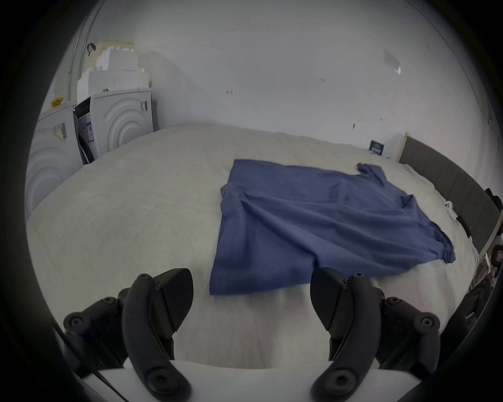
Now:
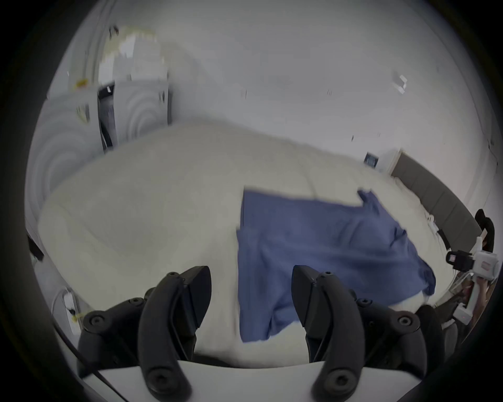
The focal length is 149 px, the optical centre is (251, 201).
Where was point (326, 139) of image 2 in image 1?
[325, 129]
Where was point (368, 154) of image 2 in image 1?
[372, 142]
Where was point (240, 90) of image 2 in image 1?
[225, 88]
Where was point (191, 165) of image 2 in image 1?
[157, 170]
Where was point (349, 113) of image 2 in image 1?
[346, 98]
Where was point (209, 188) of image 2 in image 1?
[167, 195]
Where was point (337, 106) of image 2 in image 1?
[332, 93]
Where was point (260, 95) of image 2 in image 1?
[247, 90]
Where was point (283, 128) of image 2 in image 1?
[276, 123]
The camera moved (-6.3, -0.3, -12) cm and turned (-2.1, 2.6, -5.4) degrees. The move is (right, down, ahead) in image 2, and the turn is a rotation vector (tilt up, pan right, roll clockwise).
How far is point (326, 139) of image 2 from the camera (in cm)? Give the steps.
Match in image 1: (325, 129)
Lens distortion: too large to triangulate
Depth by eye ≈ 108.8 cm
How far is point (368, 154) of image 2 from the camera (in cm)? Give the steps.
Match in image 1: (372, 142)
Lens distortion: too large to triangulate
Depth by eye ≈ 109.0 cm
